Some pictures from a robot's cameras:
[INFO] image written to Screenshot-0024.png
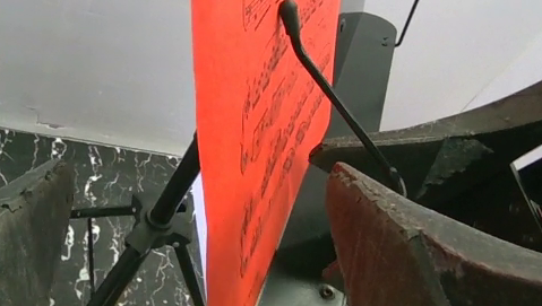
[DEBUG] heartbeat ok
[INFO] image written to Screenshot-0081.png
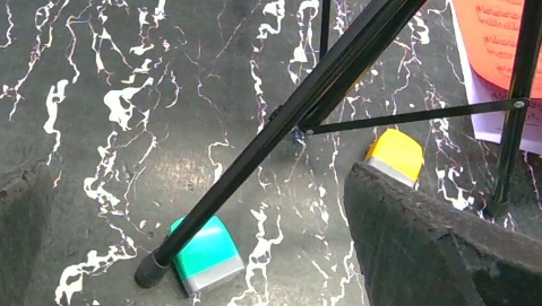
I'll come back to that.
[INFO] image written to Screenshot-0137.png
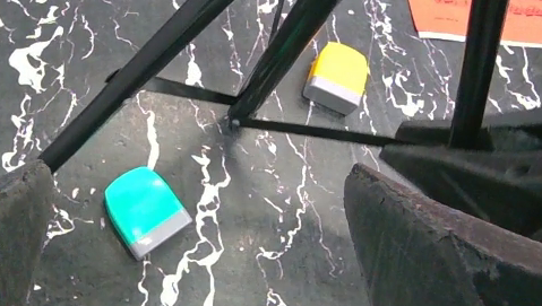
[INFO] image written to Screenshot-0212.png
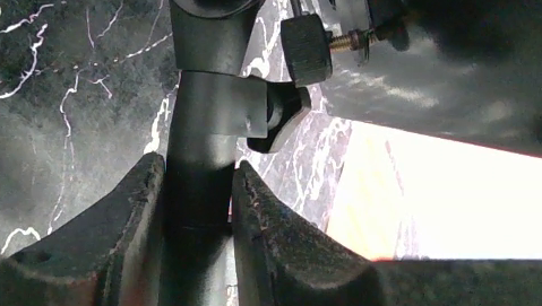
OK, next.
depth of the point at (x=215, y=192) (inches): 5
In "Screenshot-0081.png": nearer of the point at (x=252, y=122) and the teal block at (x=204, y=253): teal block at (x=204, y=253)
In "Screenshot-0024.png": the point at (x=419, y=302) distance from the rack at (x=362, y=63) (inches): 13
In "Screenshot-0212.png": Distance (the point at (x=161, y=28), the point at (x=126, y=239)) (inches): 7
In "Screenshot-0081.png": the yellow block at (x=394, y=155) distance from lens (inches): 17
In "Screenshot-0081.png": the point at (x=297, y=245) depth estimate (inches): 16
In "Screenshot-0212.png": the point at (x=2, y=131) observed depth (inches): 7
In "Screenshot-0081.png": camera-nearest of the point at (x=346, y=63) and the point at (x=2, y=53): point at (x=346, y=63)
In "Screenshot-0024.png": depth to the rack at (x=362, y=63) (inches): 16
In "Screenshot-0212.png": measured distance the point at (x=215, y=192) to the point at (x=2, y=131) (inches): 4
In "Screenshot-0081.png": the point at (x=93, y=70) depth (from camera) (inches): 16
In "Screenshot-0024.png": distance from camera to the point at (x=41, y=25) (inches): 26
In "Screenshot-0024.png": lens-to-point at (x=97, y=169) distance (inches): 31
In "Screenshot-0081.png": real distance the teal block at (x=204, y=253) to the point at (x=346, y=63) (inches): 7
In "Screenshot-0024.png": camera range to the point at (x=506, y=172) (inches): 9
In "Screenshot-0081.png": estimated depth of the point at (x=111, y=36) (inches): 17
